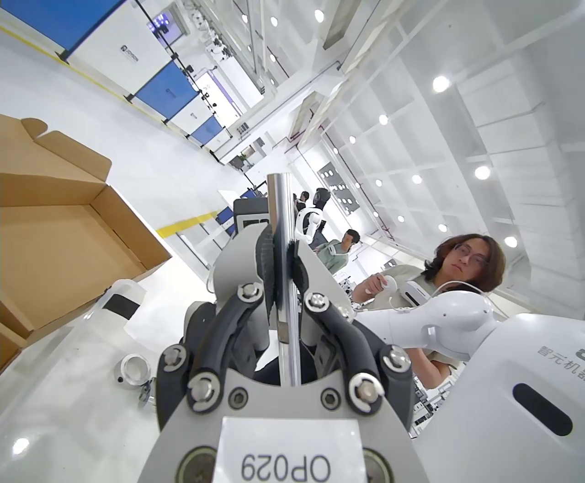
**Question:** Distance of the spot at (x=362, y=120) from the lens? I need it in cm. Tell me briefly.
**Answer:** Looking through the camera, the spot at (x=362, y=120) is about 494.6 cm away.

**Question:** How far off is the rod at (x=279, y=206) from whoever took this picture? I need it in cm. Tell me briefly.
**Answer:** In camera coordinates, the rod at (x=279, y=206) has a depth of 12.0 cm.

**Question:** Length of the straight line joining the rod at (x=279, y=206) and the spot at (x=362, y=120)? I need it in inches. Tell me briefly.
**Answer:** The rod at (x=279, y=206) and the spot at (x=362, y=120) sit about 232.6 in from each other.

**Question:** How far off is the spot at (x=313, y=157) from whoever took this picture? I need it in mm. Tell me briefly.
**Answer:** In this image, the depth of the spot at (x=313, y=157) is roughly 6716 mm.

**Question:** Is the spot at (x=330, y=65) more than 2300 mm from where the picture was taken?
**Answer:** Yes.

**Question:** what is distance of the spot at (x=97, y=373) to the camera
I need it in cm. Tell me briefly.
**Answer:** The spot at (x=97, y=373) lies at roughly 27.3 cm from the camera.

